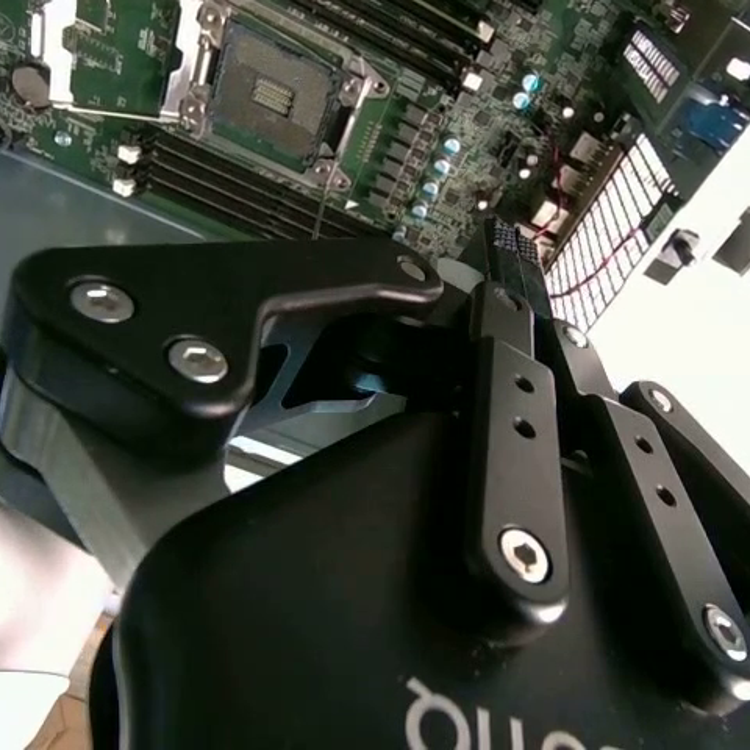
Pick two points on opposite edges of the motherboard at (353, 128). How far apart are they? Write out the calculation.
Physical size: about 32.2 cm
Edges: (11, 128), (613, 128)
Apparent size = 613 - 11 = 602 px
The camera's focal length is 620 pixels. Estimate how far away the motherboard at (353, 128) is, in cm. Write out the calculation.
Distance from the camera = focal length * physical size / apparent size = 620 * 32.2 / 602 = 33.2 cm
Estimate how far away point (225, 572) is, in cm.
5.9
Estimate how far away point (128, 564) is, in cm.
6.9
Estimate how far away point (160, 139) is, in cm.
33.1
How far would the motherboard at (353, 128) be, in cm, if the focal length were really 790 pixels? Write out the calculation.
Distance from the camera = focal length * physical size / apparent size = 790 * 32.2 / 602 = 42.3 cm
